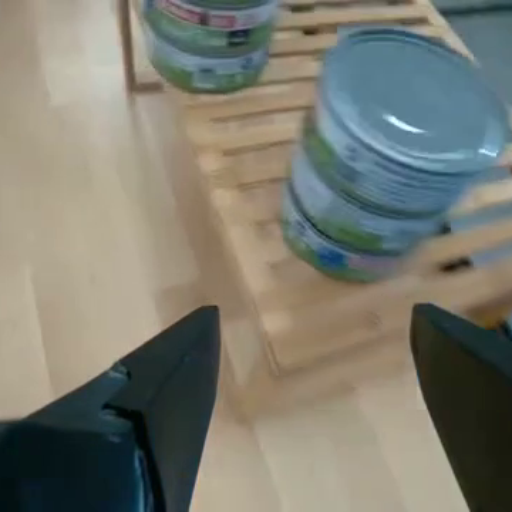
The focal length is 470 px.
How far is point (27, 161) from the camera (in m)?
0.47
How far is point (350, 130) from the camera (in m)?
0.19
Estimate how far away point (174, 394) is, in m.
0.08
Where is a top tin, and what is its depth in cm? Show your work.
Location: (406, 94)
Edges: (327, 51), (502, 151)
Size in pixels = √((502 - 327)² + (151 - 51)²) = 202 px
Physical size ≈ 8.7 cm
Depth = focal length × physical size / size in pixels = 470 × 8.7 / 202 = 20.2 cm
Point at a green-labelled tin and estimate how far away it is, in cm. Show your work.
Location: (198, 73)
Edges: (149, 57), (257, 75)
Size in pixels = √((257 - 149)² + (75 - 57)²) = 109 px
Physical size ≈ 7.4 cm
Depth = focal length × physical size / size in pixels = 470 × 7.4 / 109 = 31.9 cm
